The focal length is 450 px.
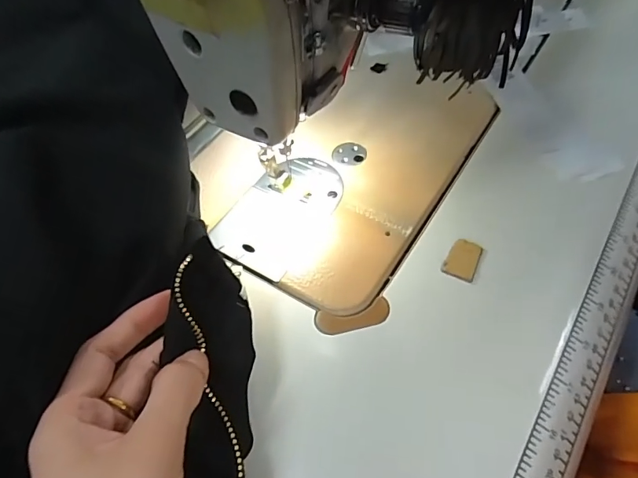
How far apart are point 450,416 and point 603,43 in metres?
0.337

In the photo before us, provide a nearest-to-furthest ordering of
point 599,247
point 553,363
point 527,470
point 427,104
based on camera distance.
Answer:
point 527,470 → point 553,363 → point 599,247 → point 427,104

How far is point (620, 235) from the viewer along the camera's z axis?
0.267 metres

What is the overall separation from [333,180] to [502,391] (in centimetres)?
16.8

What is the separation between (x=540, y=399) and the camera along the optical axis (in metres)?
0.216

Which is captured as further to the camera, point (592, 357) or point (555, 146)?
point (555, 146)

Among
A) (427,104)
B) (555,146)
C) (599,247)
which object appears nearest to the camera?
(599,247)

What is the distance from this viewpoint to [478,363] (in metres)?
0.232

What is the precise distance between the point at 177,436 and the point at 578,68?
384mm

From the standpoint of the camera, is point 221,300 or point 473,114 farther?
point 473,114

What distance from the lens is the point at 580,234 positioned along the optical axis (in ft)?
0.872

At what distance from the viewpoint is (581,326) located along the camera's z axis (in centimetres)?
23.7

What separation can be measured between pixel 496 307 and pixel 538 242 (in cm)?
5.1

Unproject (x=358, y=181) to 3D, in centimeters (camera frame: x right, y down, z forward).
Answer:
(2.7, -4.0, 31.4)

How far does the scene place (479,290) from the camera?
0.252m

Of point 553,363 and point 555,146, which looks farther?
point 555,146

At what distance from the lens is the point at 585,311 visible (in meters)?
0.240

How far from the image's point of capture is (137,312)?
0.213m

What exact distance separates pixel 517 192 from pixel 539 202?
1.4 centimetres

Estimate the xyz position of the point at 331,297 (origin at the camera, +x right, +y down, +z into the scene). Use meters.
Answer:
(0.007, 0.034, 0.262)

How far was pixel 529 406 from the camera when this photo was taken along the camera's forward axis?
0.706 ft

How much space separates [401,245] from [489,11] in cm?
13.3

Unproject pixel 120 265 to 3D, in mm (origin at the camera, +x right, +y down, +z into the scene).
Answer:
(-96, 13, 216)
